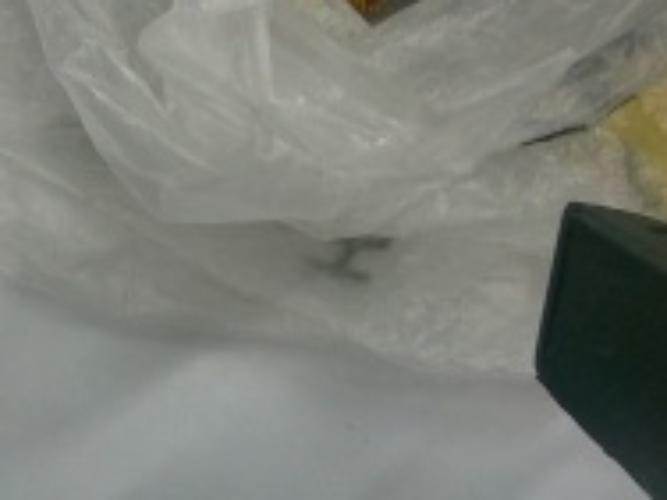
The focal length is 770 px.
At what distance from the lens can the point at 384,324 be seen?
165mm

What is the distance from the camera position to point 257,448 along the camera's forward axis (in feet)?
0.466

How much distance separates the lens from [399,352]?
0.162 m

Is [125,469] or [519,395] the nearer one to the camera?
[125,469]

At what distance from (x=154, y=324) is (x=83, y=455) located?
3.2 centimetres

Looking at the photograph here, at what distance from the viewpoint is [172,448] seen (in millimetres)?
138

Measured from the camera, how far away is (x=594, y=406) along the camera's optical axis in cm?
9.3

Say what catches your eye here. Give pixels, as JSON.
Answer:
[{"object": "plastic bag", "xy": [232, 111]}]

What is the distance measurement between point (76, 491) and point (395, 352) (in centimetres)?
7.0

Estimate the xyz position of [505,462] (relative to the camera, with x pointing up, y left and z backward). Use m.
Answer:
(-0.041, -0.032, -0.154)

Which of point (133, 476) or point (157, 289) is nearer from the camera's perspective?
point (133, 476)

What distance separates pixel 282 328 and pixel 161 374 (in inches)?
1.07

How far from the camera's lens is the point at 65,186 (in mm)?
158

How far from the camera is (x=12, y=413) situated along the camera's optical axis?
133 millimetres

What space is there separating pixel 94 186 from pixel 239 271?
0.121 ft

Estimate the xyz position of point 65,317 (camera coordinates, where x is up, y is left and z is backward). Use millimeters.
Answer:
(-14, 54, -149)

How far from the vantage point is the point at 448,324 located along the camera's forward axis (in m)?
0.168
